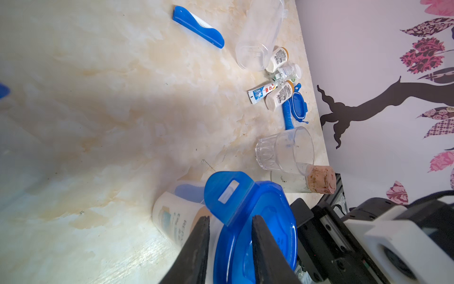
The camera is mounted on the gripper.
Q: I need to center on the white bottle at (282,93). Shift left or right?
A: Right.
Q: Forward distance along the tool axis, fingertips to the white bottle at (282,93)?
A: 33.5 centimeters.
Q: on the wrist cam picture how far up or down is the lid at (238,198) from where the fingers aim
A: 0.8 centimeters up.
Q: Project the fingertip-to-lid at (238,198) vector onto the approach axis: how long is it?
A: 1.2 centimeters.
Q: L/R offset to the lid at (238,198) from the tips?
A: 0.6 centimeters to the right.
